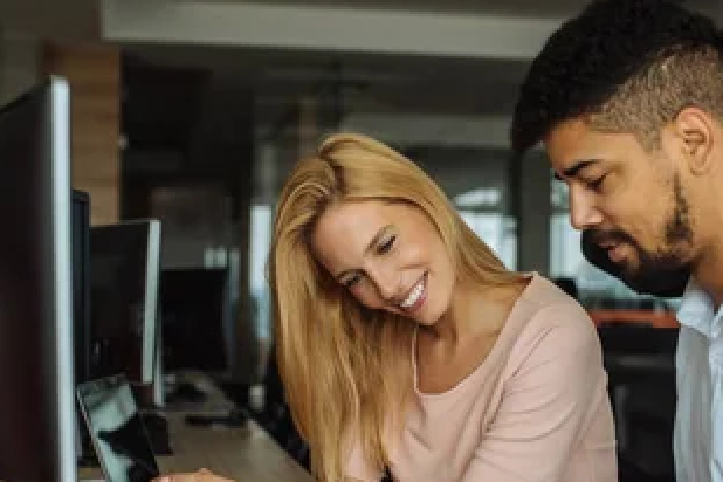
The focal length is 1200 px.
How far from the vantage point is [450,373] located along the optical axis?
1.91m

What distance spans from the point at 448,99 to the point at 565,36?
7621 millimetres

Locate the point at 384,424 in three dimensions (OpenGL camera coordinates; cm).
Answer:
(4, -30, -196)

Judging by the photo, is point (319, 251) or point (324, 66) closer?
point (319, 251)

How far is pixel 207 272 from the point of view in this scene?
4536mm

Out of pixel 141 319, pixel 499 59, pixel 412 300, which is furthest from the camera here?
pixel 499 59

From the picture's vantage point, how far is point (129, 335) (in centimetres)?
288

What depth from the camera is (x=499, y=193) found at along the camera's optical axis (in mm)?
9179

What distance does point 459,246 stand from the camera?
6.35ft

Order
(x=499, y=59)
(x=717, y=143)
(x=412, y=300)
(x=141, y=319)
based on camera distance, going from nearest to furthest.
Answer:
1. (x=717, y=143)
2. (x=412, y=300)
3. (x=141, y=319)
4. (x=499, y=59)

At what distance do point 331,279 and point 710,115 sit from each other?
3.04 ft

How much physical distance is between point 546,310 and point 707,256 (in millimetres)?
478

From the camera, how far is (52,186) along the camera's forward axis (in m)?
1.00

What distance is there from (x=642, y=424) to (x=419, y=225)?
79 centimetres

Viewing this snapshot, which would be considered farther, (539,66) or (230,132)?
(230,132)

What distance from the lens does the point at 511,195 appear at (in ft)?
30.2

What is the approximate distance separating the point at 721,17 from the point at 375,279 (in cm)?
662

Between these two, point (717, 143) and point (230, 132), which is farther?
point (230, 132)

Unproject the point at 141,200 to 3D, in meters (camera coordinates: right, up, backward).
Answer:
(-1.66, 0.31, -9.15)

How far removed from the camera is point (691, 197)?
133 centimetres

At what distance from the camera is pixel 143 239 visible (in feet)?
9.51

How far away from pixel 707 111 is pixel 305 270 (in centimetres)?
92

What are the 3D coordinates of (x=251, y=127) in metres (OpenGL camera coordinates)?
(-0.85, 0.87, -9.33)
